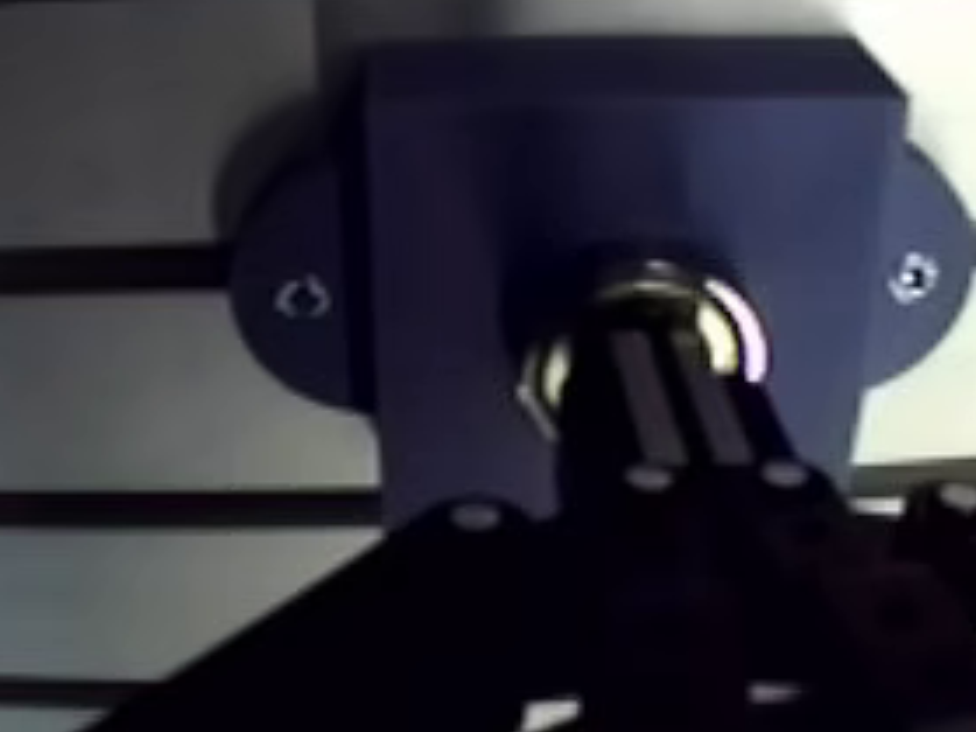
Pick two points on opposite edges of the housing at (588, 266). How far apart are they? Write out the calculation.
Real size ~ 11.7 cm
Edge pixels: (233, 300), (967, 230)
Size in the image = sqrt((967 - 233)**2 + (300 - 230)**2) = 737 px
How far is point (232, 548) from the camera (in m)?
0.242
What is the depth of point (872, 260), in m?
0.187
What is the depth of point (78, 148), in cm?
20.3
